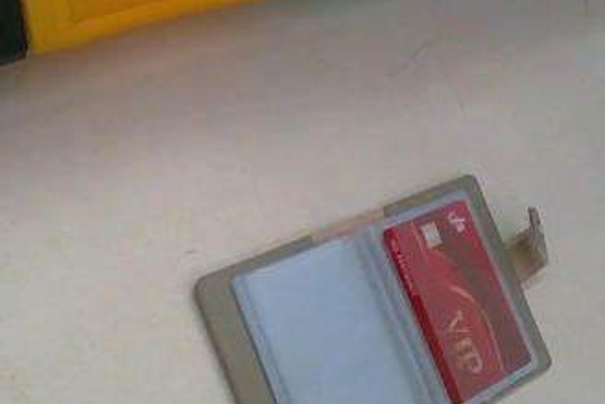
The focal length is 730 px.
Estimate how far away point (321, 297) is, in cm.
31.2
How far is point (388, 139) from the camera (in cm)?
35.6
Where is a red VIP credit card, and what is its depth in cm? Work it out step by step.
Pixel: (478, 347)
Opposite edges: (422, 214), (494, 383)
Size in the image = sqrt((494 - 422)**2 + (383 - 214)**2) = 184 px
Real size ~ 8.5 cm
Distance from the camera = focal length * real size / size in the image = 730 * 8.5 / 184 = 33.7 cm
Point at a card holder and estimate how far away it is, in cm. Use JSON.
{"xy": [360, 338], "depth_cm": 31.4}
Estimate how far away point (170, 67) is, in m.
0.319
